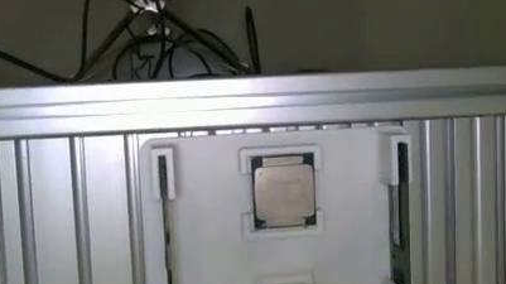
> What's the distance from my viewpoint to the square silver processor chip in centimeters?
34.7 cm
> Give your best guess for how wide the square silver processor chip is. Use centimeters.
4.3 cm
